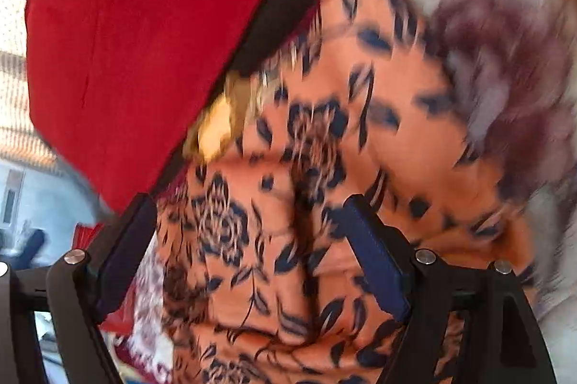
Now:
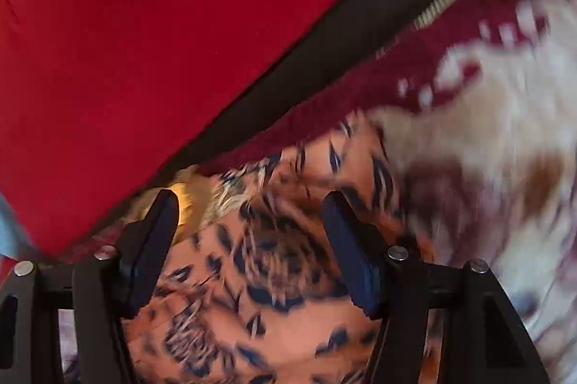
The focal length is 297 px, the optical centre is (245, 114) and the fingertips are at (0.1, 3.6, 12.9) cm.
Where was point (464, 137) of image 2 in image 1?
out of view
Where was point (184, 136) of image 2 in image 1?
[223, 57]
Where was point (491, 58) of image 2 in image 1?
out of view
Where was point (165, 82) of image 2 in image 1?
[194, 8]
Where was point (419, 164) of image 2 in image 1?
out of view
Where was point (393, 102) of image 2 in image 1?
out of view
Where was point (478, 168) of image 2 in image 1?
out of view
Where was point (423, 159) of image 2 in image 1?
out of view
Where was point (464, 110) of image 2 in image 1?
out of view
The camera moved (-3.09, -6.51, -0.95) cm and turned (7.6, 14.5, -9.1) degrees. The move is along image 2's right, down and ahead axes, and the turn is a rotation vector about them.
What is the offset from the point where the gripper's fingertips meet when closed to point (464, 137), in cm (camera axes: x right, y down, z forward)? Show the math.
Match in image 1: out of view, so can't triangulate
Depth ≈ 16.0 cm
Right of the camera ≈ 14.8 cm
Down from the camera ≈ 1.6 cm
From the fingertips = (right, down, depth) - fingertips = (14.8, 1.6, 16.0) - (0.1, 3.6, 12.9) = (14.7, -2.0, 3.1) cm
Between the fingers? no
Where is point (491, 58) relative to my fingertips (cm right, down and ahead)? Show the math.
Match in image 1: out of view, so can't triangulate
Depth ≈ 16.5 cm
Right of the camera ≈ 18.8 cm
Down from the camera ≈ -4.3 cm
From the fingertips = (right, down, depth) - fingertips = (18.8, -4.3, 16.5) - (0.1, 3.6, 12.9) = (18.7, -7.9, 3.6) cm
Between the fingers? no
